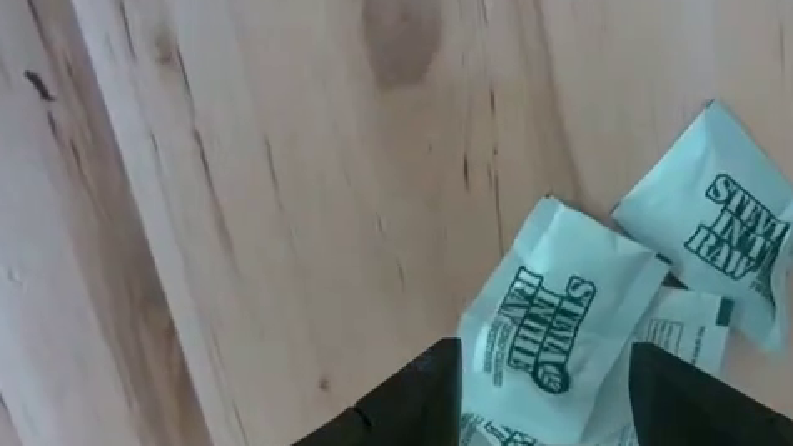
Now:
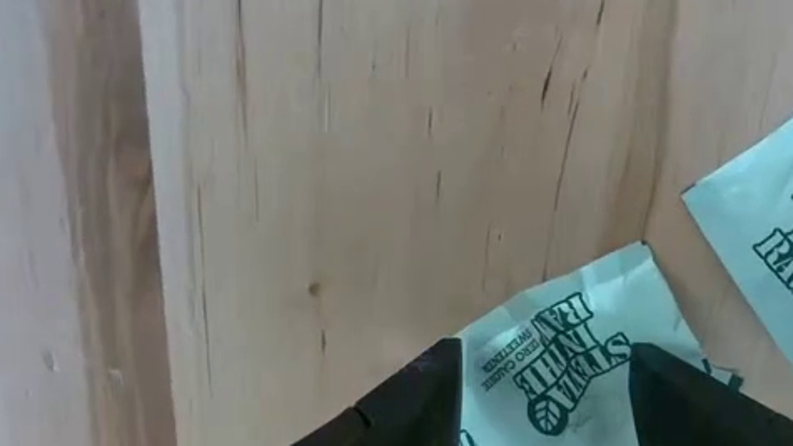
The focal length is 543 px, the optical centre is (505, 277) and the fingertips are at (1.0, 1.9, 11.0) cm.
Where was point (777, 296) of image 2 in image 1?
[718, 283]
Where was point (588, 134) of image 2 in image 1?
[512, 197]
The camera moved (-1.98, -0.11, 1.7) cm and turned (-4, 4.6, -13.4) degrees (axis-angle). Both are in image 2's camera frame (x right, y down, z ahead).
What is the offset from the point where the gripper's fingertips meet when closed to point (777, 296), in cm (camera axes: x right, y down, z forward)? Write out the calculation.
Same point in image 1: (718, 283)
Lens distortion: small
Corrected for the turn = (718, 283) rotated by (4, -4.6, 13.4) degrees = (667, 289)
Shift in x = 667 − 777 = -110 px
Pixels from centre = 667 − 505 = 162 px
Depth = (focal length × move right − pixels from centre × move ahead) ÷ shift = (543 × (-1.98) − 162 × 1.7) ÷ (-110) = (-1075.14 − 275.4) ÷ (-110) = -1350.54 ÷ (-110) = 12.3 cm
Right of the camera = (x − centre x) × depth ÷ focal length = (777 − 505) × 12.3 ÷ 543 = 6.2 cm
Down from the camera = (y − centre y) × depth ÷ focal length = (296 − 277) × 12.3 ÷ 543 = 0.4 cm
From the fingertips = (right, down, depth) − fingertips = (6.2, 0.4, 12.3) − (1.0, 1.9, 11.0) = (5.2, -1.5, 1.3) cm
If I closed now, would that point be between the fingertips? no
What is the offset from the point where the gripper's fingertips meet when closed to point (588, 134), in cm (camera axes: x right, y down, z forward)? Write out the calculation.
Same point in image 1: (512, 197)
Lens distortion: small
Corrected for the turn = (512, 197) rotated by (4, -4.6, 13.4) degrees = (492, 157)
Shift in x = 492 − 588 = -96 px
Pixels from centre = 492 − 505 = -13 px
Depth = (focal length × move right − pixels from centre × move ahead) ÷ shift = (543 × (-1.98) − (-13) × 1.7) ÷ (-96) = (-1075.14 − (-22.1)) ÷ (-96) = -1053.04 ÷ (-96) = 11.0 cm
Right of the camera = (x − centre x) × depth ÷ focal length = (588 − 505) × 11.0 ÷ 543 = 1.7 cm
Down from the camera = (y − centre y) × depth ÷ focal length = (134 − 277) × 11.0 ÷ 543 = -2.9 cm
From the fingertips = (right, down, depth) − fingertips = (1.7, -2.9, 11.0) − (1.0, 1.9, 11.0) = (0.7, -4.8, 0.0) cm
If I closed now, would that point be between the fingertips? no
